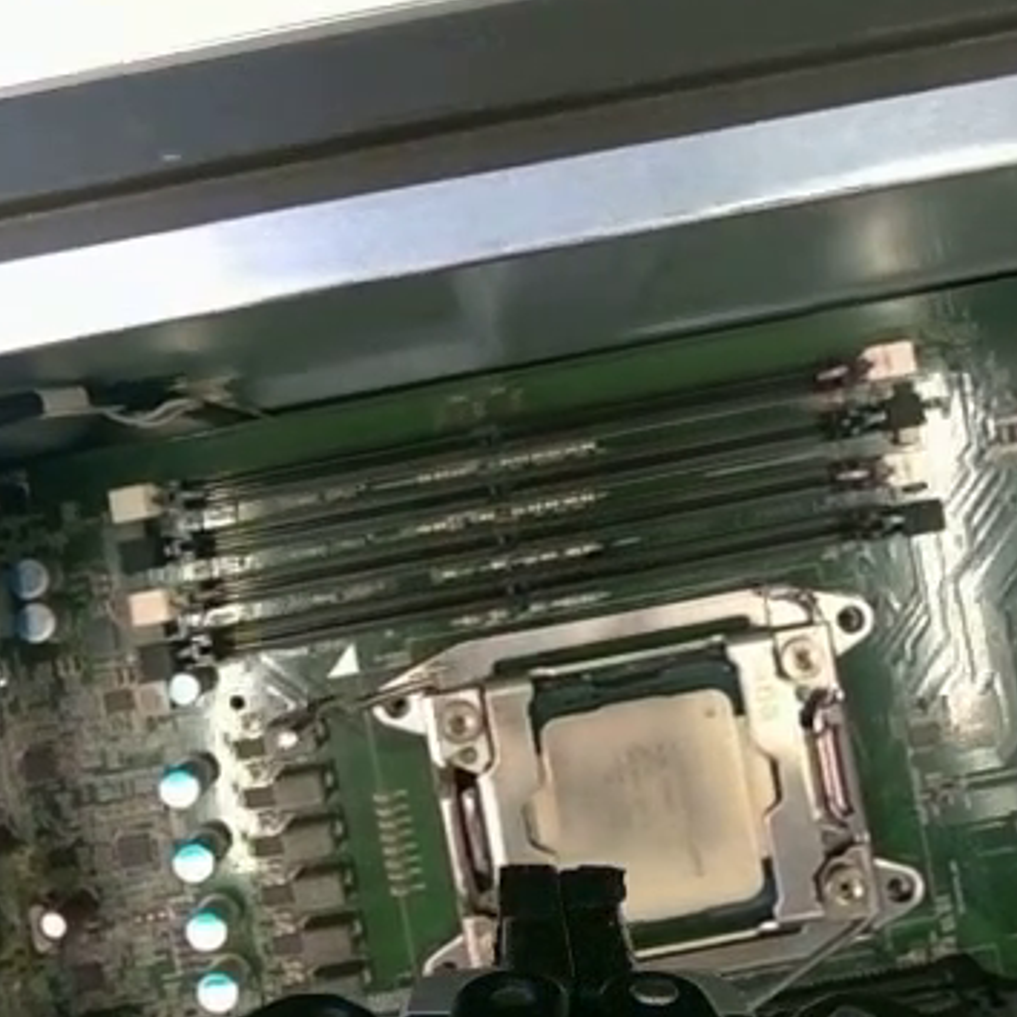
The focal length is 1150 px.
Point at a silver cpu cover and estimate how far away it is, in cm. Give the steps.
Location: (667, 739)
Opposite edges: (449, 838), (850, 765)
Apparent span = √((850 − 449)² + (838 − 765)²) = 408 px
Real span ≈ 8.1 cm
Depth = focal length × real span ÷ apparent span = 1150 × 8.1 ÷ 408 = 22.8 cm
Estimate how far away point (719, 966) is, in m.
0.227
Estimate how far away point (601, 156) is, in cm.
8.5
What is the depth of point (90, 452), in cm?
23.5
